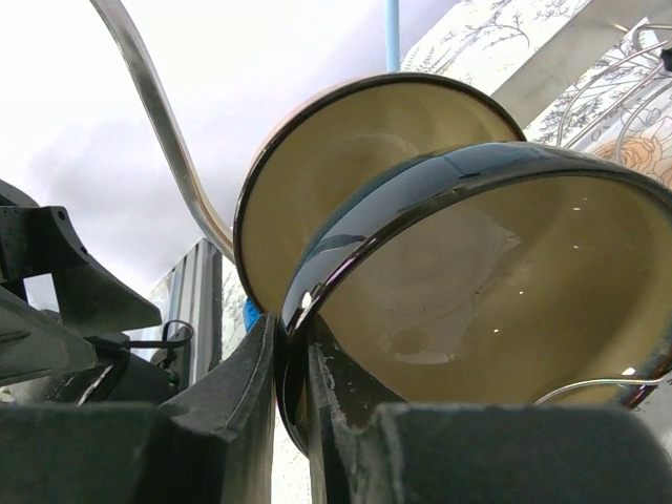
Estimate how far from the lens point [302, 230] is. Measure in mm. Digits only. 197
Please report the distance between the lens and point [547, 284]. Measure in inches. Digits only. 6.5
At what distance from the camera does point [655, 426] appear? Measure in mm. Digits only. 183
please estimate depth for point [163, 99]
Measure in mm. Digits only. 207
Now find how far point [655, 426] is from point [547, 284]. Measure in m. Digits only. 0.076
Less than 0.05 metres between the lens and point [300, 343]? no
